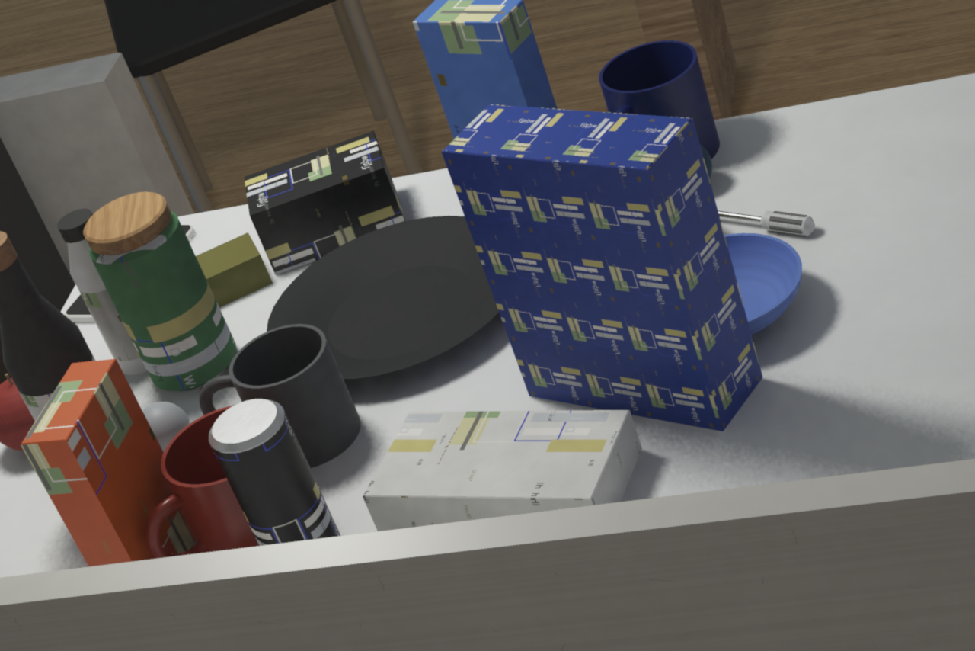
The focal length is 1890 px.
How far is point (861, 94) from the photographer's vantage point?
1.609 m

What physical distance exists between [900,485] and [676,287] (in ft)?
1.520

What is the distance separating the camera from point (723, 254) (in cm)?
126.9

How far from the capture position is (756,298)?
55.43 inches

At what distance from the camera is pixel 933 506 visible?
2.545ft

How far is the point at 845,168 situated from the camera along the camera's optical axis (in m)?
1.523

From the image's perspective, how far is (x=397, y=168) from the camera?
11.923 feet

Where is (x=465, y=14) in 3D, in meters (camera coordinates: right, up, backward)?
(-0.018, 0.260, -1.577)

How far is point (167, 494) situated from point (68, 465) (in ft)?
0.368

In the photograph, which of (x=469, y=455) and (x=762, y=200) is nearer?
(x=469, y=455)

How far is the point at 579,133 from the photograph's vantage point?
124.5cm

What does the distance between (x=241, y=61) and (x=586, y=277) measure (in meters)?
3.100

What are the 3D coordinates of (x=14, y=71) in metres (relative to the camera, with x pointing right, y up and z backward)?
(-1.156, 0.621, -4.620)

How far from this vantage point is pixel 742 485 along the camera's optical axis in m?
1.249

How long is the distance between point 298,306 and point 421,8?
2722 mm

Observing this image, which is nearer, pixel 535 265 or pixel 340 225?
pixel 535 265

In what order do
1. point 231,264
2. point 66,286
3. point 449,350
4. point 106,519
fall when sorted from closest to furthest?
point 106,519 → point 449,350 → point 231,264 → point 66,286
